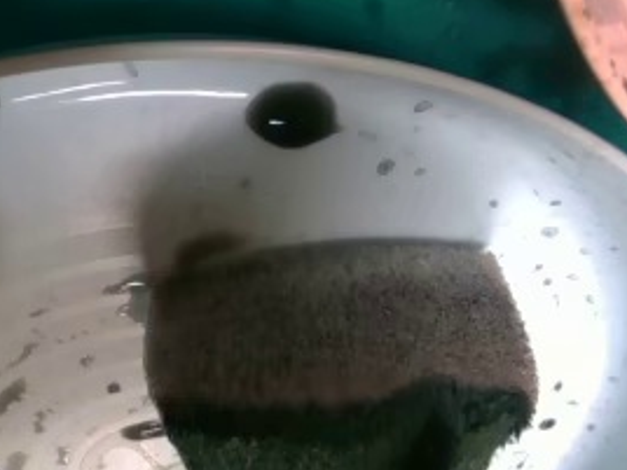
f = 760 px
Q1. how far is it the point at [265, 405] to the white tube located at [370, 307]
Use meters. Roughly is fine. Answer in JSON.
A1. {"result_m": null}

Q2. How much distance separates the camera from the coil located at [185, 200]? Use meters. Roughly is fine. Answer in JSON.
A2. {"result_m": null}

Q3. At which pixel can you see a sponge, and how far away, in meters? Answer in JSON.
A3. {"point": [338, 365], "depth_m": 0.09}

